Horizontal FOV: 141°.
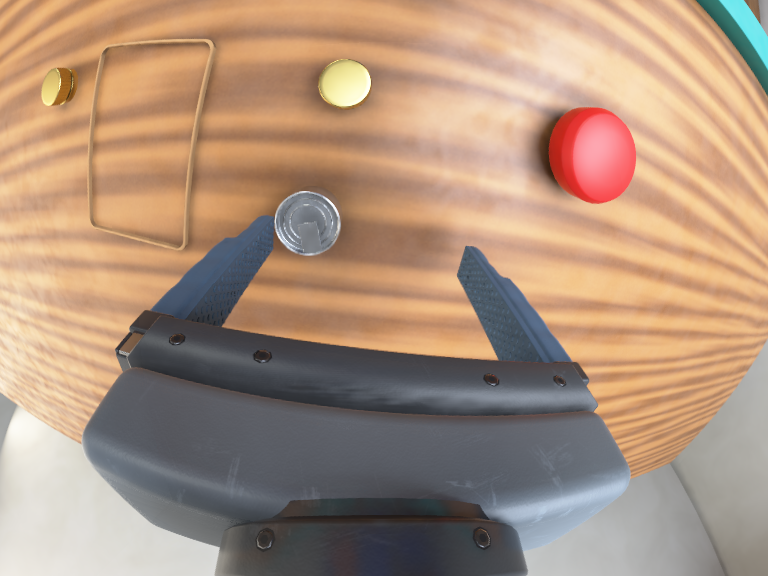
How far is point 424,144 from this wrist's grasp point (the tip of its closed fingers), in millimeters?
86

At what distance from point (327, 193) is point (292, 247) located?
47mm

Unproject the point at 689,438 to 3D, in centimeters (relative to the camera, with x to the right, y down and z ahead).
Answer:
(101.1, 49.8, 59.2)

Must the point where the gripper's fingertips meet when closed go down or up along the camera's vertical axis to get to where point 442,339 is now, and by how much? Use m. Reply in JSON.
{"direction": "down", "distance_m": 0.078}

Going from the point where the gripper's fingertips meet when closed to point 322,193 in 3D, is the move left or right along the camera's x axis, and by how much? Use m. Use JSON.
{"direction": "left", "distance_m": 0.033}

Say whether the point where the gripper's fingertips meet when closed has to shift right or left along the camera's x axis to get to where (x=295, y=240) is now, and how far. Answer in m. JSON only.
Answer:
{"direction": "left", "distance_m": 0.055}

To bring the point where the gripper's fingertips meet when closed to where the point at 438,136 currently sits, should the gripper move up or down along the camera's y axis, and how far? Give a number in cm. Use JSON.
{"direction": "up", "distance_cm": 8.2}

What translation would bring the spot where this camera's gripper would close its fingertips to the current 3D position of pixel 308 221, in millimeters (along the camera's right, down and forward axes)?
(-44, -19, 8)

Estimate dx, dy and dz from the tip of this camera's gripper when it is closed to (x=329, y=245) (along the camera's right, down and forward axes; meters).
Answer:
(-0.029, -0.003, 0.014)

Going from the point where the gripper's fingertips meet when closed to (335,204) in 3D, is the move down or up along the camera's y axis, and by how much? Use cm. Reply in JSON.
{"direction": "up", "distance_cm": 3.1}

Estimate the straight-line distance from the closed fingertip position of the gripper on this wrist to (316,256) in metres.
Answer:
0.06

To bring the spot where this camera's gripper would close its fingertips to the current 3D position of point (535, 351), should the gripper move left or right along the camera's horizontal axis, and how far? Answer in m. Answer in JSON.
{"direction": "right", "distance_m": 0.070}

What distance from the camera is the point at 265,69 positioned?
0.18 metres

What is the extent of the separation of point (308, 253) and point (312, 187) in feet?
0.16

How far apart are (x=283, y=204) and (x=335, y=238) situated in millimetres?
44

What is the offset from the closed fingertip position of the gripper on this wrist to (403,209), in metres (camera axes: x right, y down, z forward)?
(0.025, -0.032, 0.028)

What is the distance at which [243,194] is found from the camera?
0.22m

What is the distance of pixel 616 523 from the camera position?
0.91 metres

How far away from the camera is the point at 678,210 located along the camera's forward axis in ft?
0.77

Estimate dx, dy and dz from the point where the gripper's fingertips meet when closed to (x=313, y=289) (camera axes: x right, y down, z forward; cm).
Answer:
(-5.1, 2.9, 5.9)
